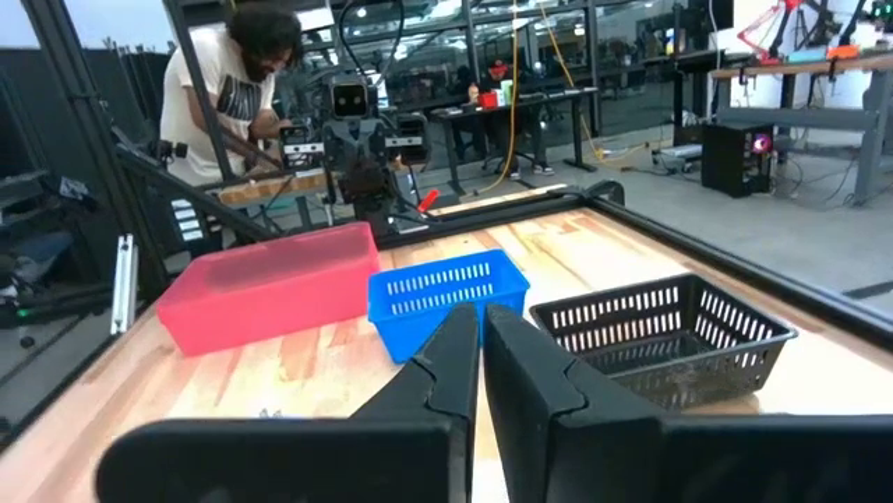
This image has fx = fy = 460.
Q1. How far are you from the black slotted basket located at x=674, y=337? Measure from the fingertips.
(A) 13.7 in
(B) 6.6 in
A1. (A)

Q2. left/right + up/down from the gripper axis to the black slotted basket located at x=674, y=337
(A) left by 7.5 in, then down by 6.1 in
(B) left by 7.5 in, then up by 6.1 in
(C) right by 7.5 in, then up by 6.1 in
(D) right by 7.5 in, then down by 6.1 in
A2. (D)

